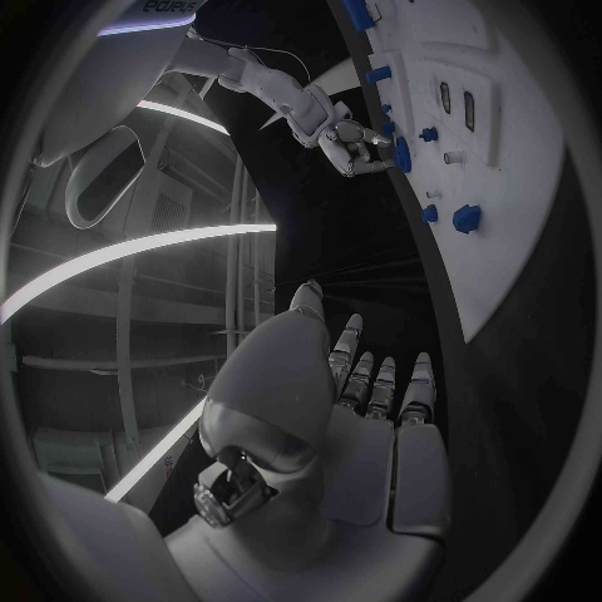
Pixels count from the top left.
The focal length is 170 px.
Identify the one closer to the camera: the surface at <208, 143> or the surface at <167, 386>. The surface at <167, 386>.
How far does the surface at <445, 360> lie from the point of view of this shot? 23 centimeters.
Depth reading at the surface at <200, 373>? 214 centimeters.
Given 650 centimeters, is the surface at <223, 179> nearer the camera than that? Yep.
